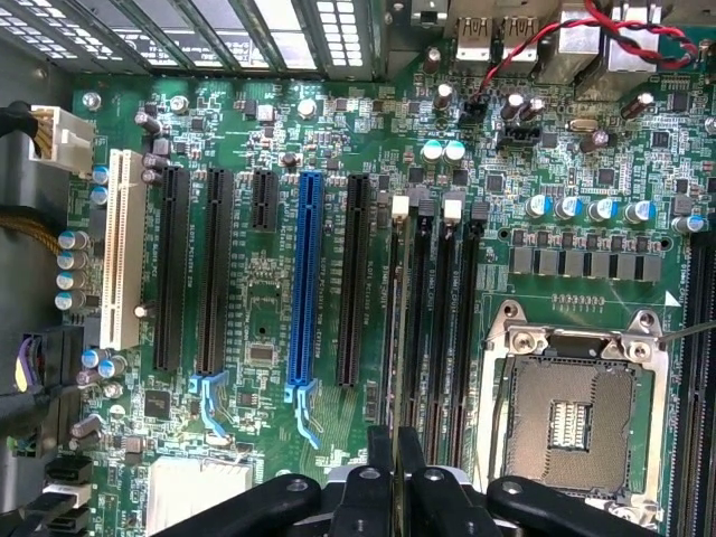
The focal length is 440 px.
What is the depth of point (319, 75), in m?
0.192
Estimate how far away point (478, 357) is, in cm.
19.1
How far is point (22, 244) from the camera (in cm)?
18.8
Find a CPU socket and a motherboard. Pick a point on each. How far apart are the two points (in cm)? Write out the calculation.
CPU socket: pixel (571, 420), depth ≈ 18.7 cm
Motherboard: pixel (270, 313), depth ≈ 19.9 cm
Offset in the image plane ≈ 13.8 cm
Depth offset = 19.9 - 18.7 = 1.2 cm
Distance = sqrt(offset in the image plane^2 + depth offset^2) = sqrt(13.8^2 + 1.2^2) = 13.9 cm
